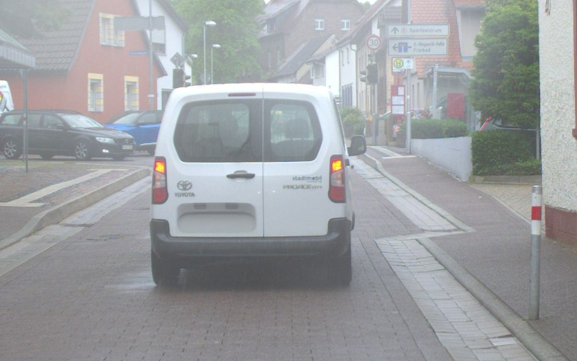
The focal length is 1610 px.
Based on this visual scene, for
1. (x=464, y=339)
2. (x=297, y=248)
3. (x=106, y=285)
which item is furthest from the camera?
(x=106, y=285)

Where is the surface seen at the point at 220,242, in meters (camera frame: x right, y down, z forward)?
(-0.57, 0.52, 13.55)

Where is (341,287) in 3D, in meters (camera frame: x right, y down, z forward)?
(0.44, 0.90, 13.64)

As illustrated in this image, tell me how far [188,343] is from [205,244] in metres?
2.68

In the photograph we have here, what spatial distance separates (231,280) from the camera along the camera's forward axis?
1367 centimetres

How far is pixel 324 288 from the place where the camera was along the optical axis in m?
14.0

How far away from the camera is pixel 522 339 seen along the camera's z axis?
35.8 feet

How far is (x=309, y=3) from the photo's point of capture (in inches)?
529

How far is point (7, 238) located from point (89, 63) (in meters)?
40.0

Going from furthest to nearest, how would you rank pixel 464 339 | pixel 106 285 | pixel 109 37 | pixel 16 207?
1. pixel 109 37
2. pixel 16 207
3. pixel 106 285
4. pixel 464 339

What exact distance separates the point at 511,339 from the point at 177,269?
11.9 ft

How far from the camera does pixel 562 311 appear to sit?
38.5 ft

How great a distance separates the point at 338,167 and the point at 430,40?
31910 millimetres

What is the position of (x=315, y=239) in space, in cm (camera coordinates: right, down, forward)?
(23, 49, 1350)

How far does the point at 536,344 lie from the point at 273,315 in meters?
2.52

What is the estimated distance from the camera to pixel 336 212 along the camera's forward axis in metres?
13.5

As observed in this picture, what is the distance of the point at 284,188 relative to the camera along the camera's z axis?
13.5m

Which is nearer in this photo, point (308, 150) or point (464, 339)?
point (464, 339)

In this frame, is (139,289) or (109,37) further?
(109,37)

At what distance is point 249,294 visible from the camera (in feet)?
45.1

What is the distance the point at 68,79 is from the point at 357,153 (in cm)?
4529

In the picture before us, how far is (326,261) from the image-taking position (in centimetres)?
1350
